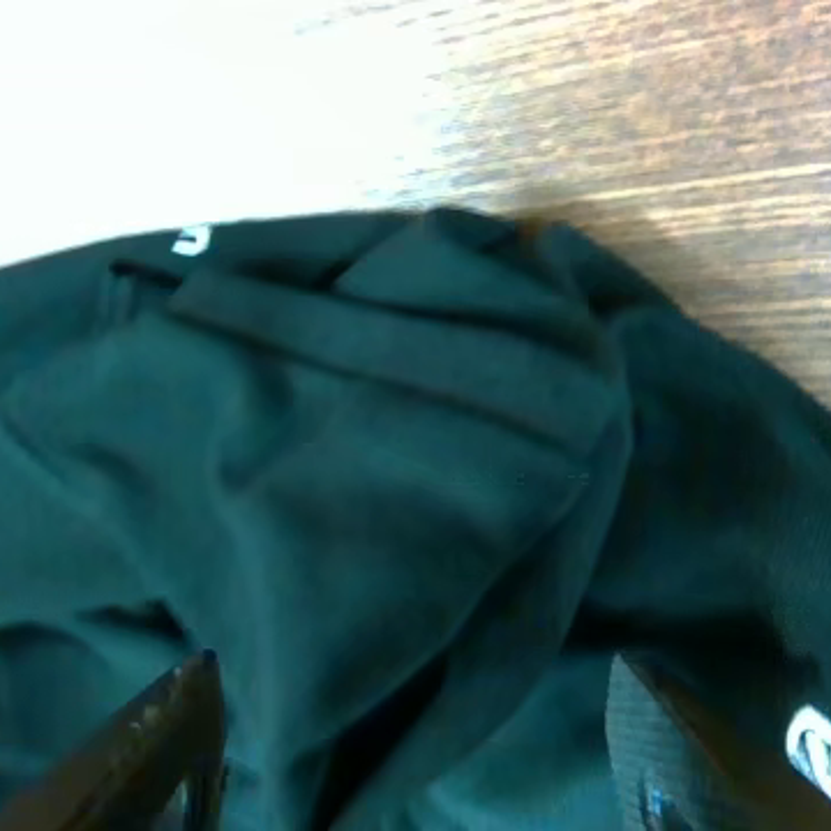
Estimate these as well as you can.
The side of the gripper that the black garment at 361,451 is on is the left.
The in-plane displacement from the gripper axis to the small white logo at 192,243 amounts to 5.9 cm left and 3.3 cm up.
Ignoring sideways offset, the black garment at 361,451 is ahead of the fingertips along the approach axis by 6.2 cm.
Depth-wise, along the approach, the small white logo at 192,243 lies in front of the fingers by 11.1 cm.
